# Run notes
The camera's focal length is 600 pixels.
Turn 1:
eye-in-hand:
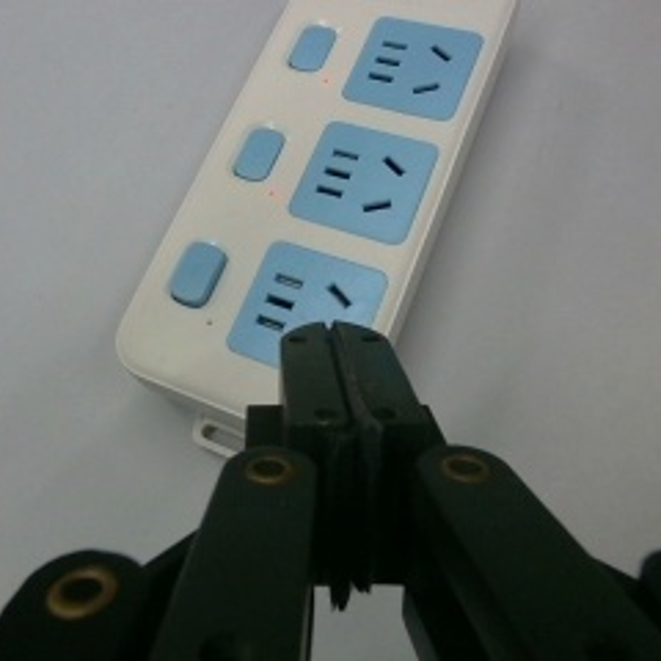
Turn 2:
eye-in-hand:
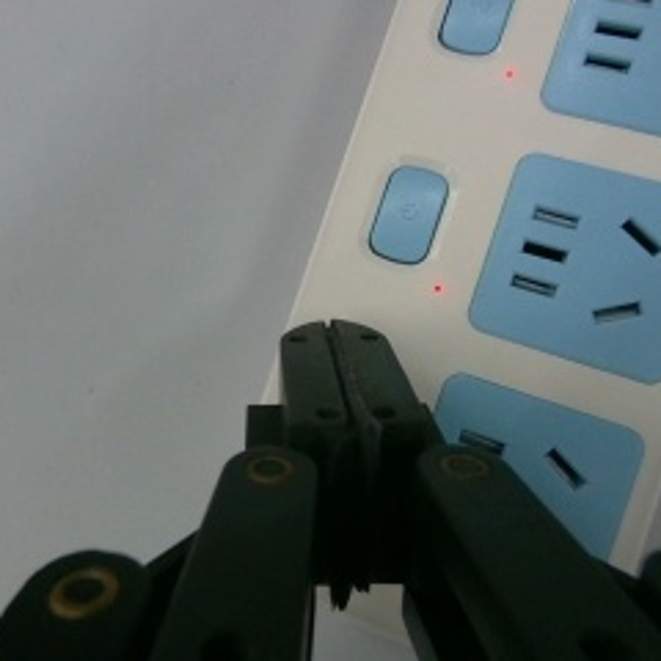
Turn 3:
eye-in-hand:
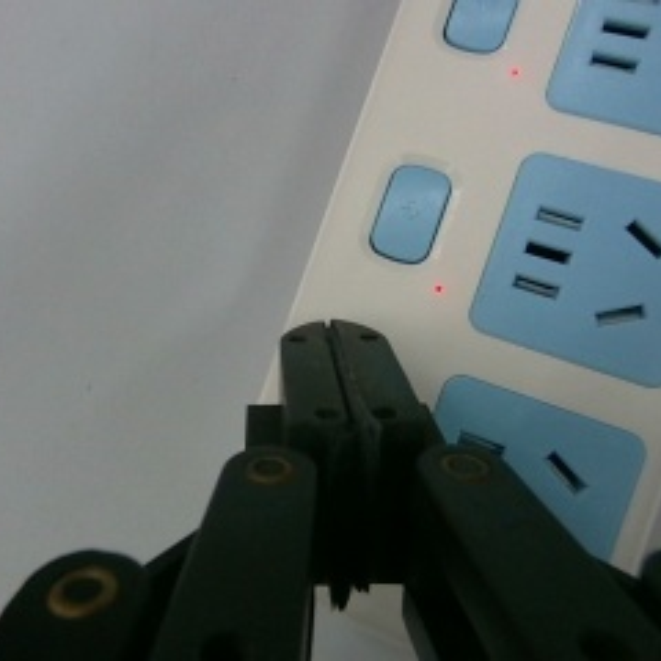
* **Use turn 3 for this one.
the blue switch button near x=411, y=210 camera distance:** 4 inches.
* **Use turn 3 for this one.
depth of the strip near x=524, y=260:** 4 inches.
